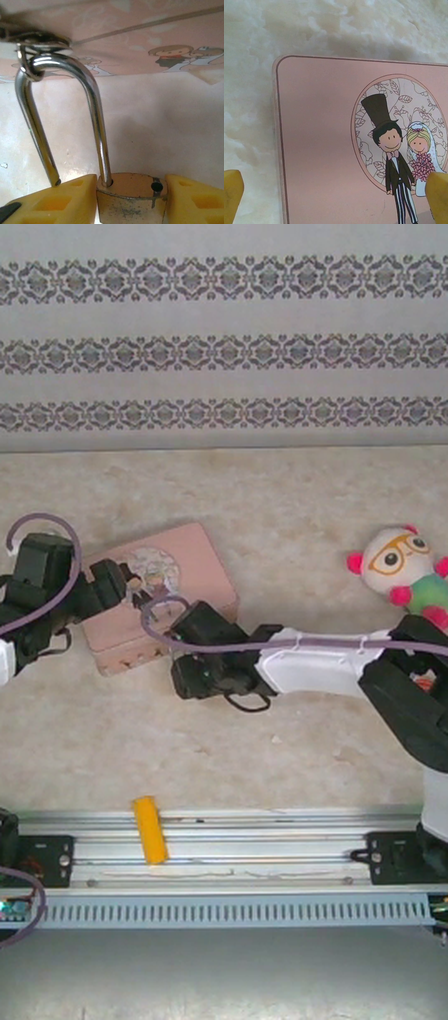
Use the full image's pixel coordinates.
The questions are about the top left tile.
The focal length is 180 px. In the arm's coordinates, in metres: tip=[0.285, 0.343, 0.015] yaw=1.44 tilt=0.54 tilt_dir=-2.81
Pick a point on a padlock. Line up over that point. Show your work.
Padlock: pixel (131, 203)
Where the gripper would land: (131, 183)
Offset right in the picture ≈ 0.005 m
Offset up in the picture ≈ -0.002 m
Picture right, in the arm's axes = (cos(yaw), sin(yaw)) = (cos(1.44), sin(1.44)) = (0.130, 0.991)
Picture up, in the arm's axes = (-sin(yaw), cos(yaw)) = (-0.991, 0.130)
Move = offset right · picture right + offset up · picture up = 0.005 · (0.130, 0.991) + (-0.002) · (-0.991, 0.130) = (0.003, 0.005) m
Goal = tip + move = (0.285, 0.343) + (0.003, 0.005) = (0.288, 0.348) m
Length of the move = √(0.003² + 0.005²) = 0.006 m
Lined up before moving (within 0.02 m)? 0.006 < 0.02, so yes
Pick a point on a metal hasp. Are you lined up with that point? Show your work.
Metal hasp: pixel (30, 40)
Where the gripper would land: (131, 183)
Offset right in the picture ≈ -0.009 m
Offset up in the picture ≈ 0.050 m
Picture right, in the arm's axes = (cos(yaw), sin(yaw)) = (cos(1.44), sin(1.44)) = (0.130, 0.991)
Picture up, in the arm's axes = (-sin(yaw), cos(yaw)) = (-0.991, 0.130)
Move = offset right · picture right + offset up · picture up = -0.009 · (0.130, 0.991) + 0.050 · (-0.991, 0.130) = (-0.051, -0.002) m
Goal = tip + move = (0.285, 0.343) + (-0.051, -0.002) = (0.234, 0.341) m
Length of the move = √((-0.051)² + (-0.002)²) = 0.051 m
Lined up (within 0.02 m)? 0.051 ≥ 0.02, so no
